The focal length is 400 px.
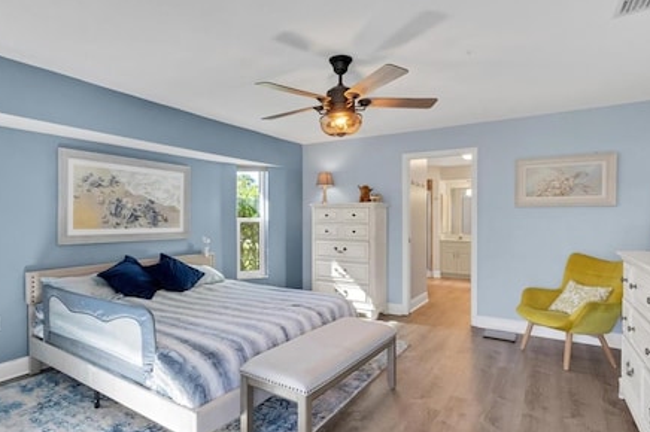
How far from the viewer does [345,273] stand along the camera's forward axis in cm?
534

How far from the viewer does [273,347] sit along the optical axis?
2.62 metres

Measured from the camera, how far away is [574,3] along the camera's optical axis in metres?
2.24

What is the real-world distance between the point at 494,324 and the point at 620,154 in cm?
219

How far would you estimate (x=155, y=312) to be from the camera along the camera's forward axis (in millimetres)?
3089

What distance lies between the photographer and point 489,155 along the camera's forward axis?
4.92 m

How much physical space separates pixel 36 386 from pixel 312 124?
3683 mm

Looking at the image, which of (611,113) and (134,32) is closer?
(134,32)

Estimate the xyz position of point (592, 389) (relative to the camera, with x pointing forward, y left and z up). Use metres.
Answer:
(3.32, -2.03, -1.33)

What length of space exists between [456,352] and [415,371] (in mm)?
732

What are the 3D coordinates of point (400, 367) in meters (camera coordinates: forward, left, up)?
(3.67, -0.65, -1.34)

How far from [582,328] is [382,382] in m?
1.81

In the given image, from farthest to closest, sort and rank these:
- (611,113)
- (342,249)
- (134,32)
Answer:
(342,249), (611,113), (134,32)

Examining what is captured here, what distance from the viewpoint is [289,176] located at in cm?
595

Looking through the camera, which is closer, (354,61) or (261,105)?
(354,61)

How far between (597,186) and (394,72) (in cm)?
328

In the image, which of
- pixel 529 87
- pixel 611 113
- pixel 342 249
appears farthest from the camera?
pixel 342 249

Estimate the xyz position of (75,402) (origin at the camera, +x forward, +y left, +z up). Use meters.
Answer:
(2.72, 1.79, -1.33)

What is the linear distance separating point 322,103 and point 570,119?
3164 mm

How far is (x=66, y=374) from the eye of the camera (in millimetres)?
2948

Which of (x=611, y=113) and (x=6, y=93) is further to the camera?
(x=611, y=113)

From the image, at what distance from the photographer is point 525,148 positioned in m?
4.73

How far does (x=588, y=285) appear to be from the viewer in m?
4.18
